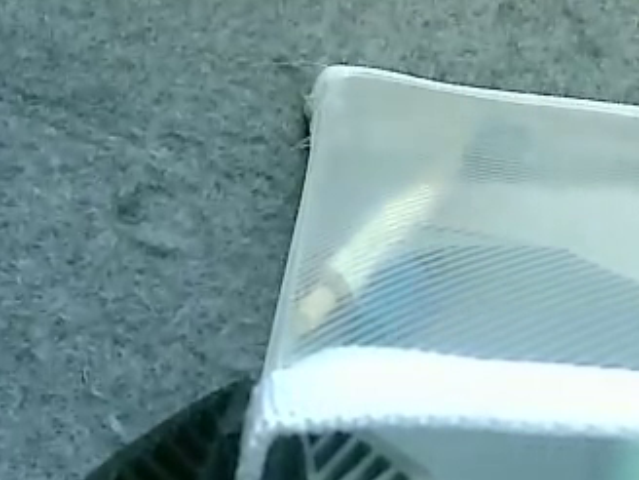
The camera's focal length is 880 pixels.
- depth reading for the spot at pixel 353,34: 0.299 metres
- the spot at pixel 532,92 range from camera: 0.300 metres
- depth of the spot at pixel 59,354: 0.272 metres
- Euclidean distance the spot at pixel 532,92 to the spot at pixel 59,354: 0.177 metres
- the spot at pixel 626,280 distance to camera: 0.273 metres
